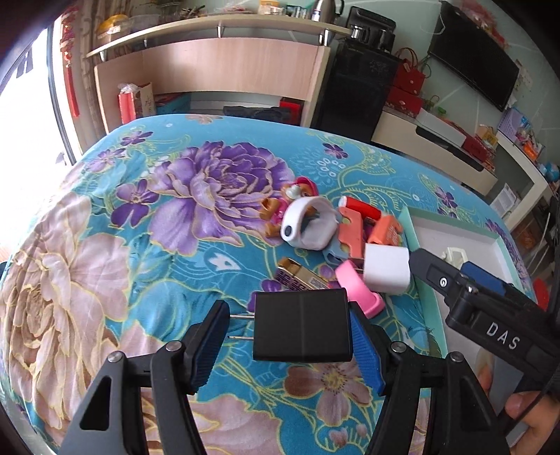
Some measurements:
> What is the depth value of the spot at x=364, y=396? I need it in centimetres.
13.7
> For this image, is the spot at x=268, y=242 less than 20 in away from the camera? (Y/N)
Y
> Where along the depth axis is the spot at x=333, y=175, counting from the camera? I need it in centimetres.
29.3
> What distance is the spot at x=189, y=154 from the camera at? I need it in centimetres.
27.6
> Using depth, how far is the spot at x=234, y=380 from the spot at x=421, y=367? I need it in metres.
0.124
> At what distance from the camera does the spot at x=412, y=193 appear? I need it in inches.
12.3
